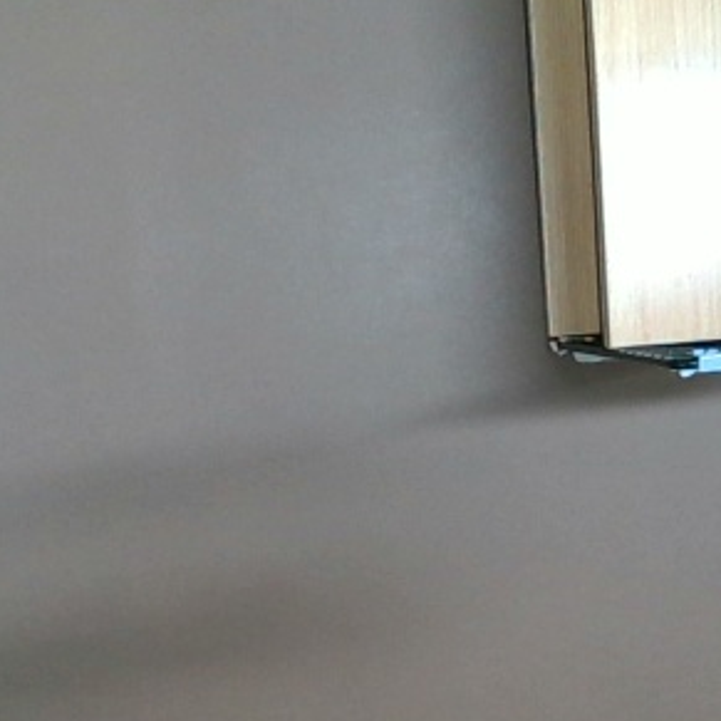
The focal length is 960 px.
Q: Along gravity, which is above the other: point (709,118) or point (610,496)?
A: Point (709,118).
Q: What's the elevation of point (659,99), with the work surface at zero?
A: 6.0 inches.
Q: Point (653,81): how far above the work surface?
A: 6.0 inches.
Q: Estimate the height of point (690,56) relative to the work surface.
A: 6.0 inches.
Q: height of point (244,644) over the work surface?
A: 0.0 inches.
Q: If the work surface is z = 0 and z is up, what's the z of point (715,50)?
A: 6.0 inches.
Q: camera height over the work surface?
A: 24.0 inches.
